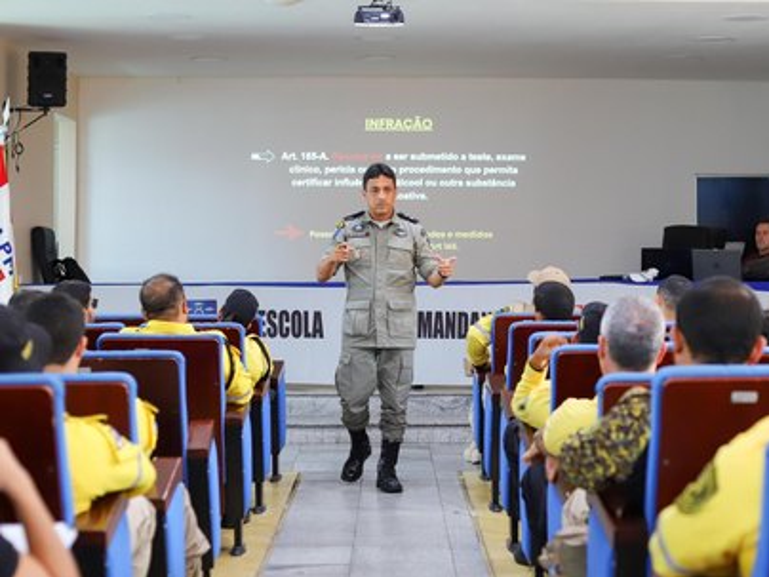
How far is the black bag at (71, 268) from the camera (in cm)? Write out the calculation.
Endpoints: (52, 281), (91, 281)
Real size ≈ 31.5 cm
Size in the image = 91 - 52 = 39 px
Focal length ≈ 1450 px
Depth = focal length × real size / size in the image = 1450 × 31.5 / 39 = 1171.2 cm
